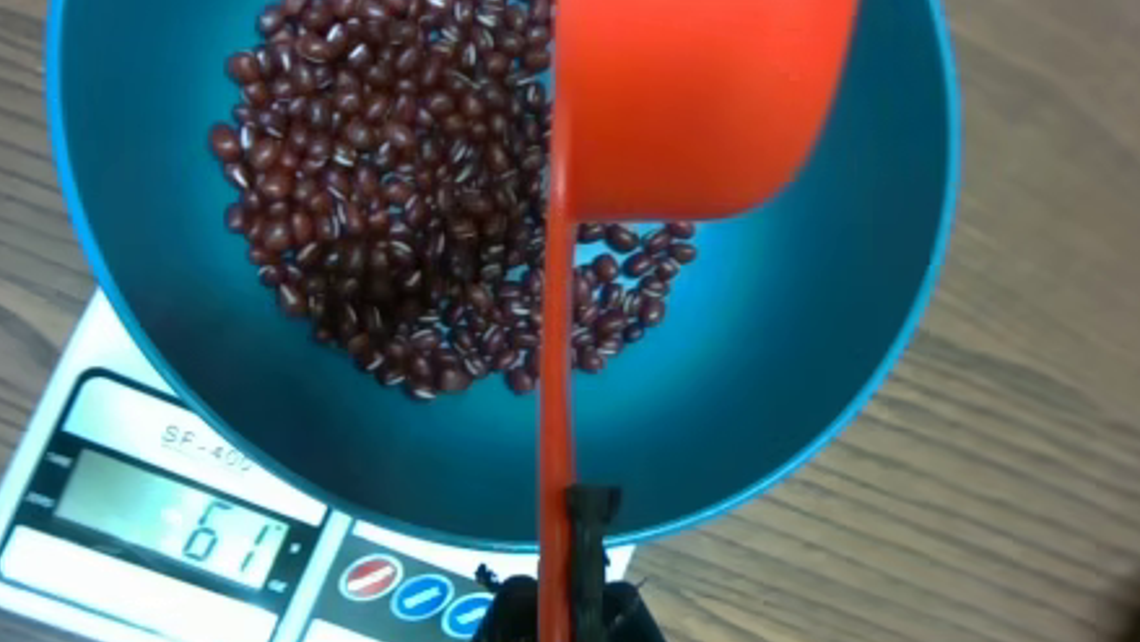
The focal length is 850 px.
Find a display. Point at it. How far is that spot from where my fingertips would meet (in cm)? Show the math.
Where the fingertips would meet: at (588, 623), depth ≈ 9.5 cm
Display: at (133, 502), depth ≈ 20.6 cm
Ahead = object depth - fingertip depth = 20.6 - 9.5 = 11.1 cm
Right of the fingertips ≈ -11.2 cm
Down from the fingertips ≈ 1.2 cm
Straight-line distance = √(ahead² + right² + down²) = √(11.1² + (-11.2)² + 1.2²) = 15.8 cm
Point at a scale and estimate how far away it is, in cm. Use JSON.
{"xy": [157, 549], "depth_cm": 20.8}
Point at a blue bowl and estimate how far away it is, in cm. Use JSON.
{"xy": [720, 398], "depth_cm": 19.3}
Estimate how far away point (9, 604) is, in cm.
20.1
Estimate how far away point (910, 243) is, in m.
0.174
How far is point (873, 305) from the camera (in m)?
0.176
